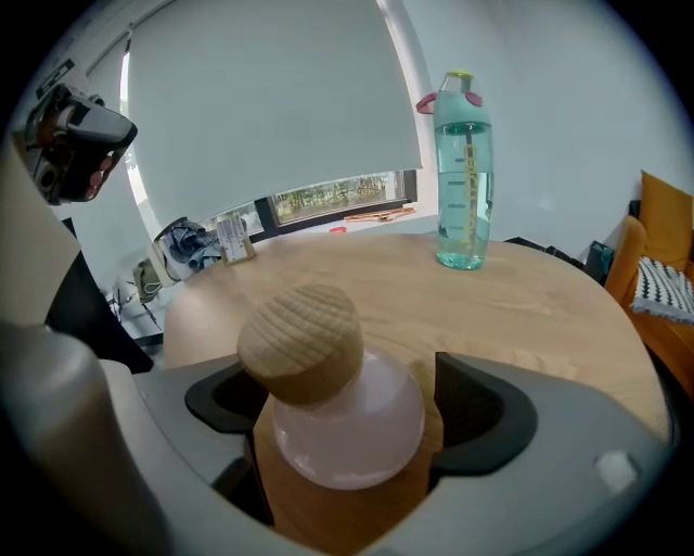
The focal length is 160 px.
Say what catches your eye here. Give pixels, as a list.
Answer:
- small container [348, 425]

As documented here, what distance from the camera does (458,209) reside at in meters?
0.180

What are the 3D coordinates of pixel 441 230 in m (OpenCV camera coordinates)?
(0.140, -0.069, 0.222)

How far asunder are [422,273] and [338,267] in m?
0.136

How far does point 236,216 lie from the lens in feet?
1.346

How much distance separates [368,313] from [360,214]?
2.914 ft

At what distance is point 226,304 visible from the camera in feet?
0.782

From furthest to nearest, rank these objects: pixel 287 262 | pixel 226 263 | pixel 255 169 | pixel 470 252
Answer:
pixel 255 169, pixel 226 263, pixel 287 262, pixel 470 252

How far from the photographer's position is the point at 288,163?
0.675m

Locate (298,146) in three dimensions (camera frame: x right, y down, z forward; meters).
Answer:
(-0.237, -0.624, 0.642)

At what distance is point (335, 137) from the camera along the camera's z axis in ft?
2.130

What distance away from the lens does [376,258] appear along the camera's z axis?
286mm

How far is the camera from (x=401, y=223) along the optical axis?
0.744 meters

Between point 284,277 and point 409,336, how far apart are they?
23.5 centimetres

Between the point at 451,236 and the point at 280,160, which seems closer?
the point at 451,236

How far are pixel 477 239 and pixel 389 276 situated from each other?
5.20 inches

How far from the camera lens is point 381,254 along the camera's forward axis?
29.9 cm
